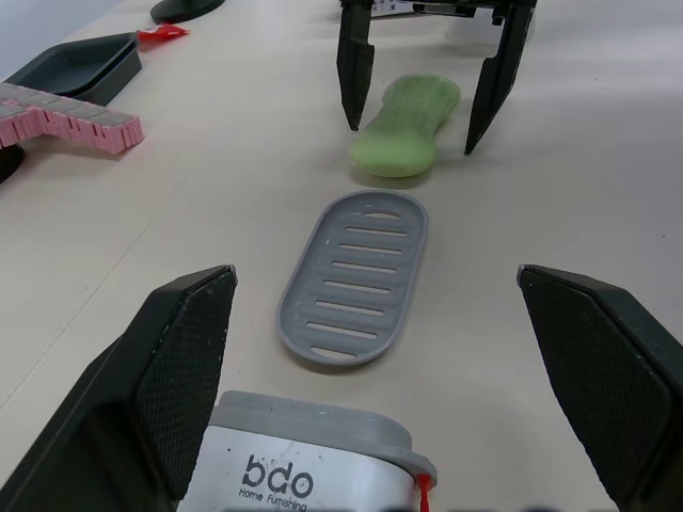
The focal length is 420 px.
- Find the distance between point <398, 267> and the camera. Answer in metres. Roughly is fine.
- Approx. 0.19 m.
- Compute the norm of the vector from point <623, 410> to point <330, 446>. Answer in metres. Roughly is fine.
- Approx. 0.07 m.
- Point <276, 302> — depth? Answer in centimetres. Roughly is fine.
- Approx. 18 cm.
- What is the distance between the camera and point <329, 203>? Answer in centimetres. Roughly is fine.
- Approx. 22 cm.
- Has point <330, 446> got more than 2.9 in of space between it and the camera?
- Yep.
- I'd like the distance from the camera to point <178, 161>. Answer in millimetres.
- Approx. 277 mm.
